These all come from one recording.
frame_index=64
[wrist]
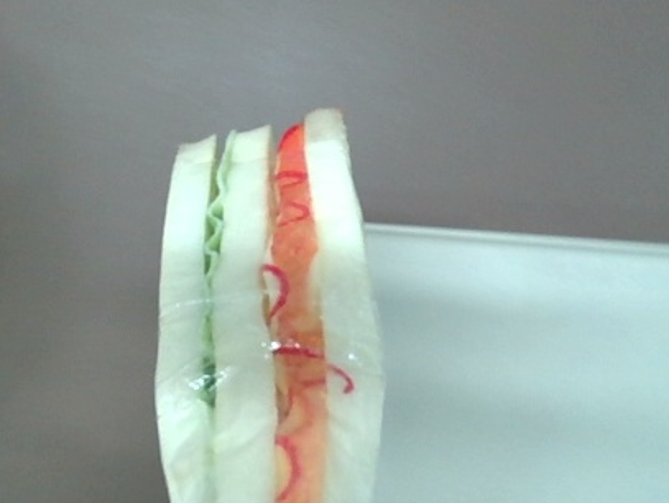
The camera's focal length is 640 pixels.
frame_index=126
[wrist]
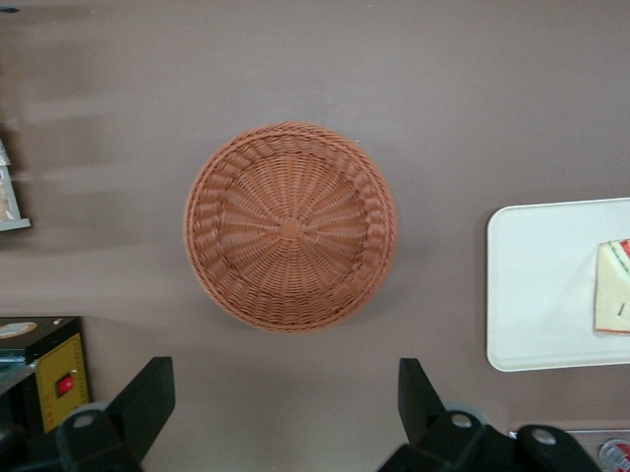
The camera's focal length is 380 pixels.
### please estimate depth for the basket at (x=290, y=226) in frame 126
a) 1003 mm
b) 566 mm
b) 566 mm

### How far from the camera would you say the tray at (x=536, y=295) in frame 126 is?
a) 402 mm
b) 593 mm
b) 593 mm

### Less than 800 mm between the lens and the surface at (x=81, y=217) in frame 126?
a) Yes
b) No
a) Yes

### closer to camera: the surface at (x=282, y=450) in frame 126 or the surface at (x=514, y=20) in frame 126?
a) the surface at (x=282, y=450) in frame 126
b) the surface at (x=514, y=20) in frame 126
b) the surface at (x=514, y=20) in frame 126

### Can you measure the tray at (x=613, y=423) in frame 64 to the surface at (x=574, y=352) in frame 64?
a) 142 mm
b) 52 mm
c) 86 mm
b) 52 mm

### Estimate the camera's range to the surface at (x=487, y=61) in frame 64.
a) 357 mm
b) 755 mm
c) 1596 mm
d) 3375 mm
a) 357 mm

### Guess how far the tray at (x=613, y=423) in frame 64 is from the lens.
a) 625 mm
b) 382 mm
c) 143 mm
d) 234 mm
b) 382 mm

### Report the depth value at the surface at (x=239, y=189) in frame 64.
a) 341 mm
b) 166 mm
b) 166 mm

